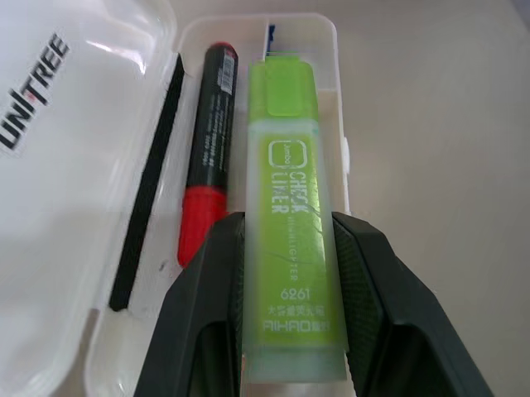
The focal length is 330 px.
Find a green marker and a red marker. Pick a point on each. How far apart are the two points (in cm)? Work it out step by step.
Green marker: pixel (295, 342), depth ≈ 7.4 cm
Red marker: pixel (204, 196), depth ≈ 13.2 cm
Offset across the image ≈ 4.6 cm
Depth offset = 13.2 − 7.4 = 5.8 cm
Total distance = √(offset across the image² + depth offset²) = √(4.6² + 5.8²) = 7.4 cm
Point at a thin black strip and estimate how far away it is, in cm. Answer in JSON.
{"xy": [133, 243], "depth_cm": 12.5}
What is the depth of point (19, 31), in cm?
11.4
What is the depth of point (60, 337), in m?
0.10
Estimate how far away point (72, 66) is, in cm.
12.8
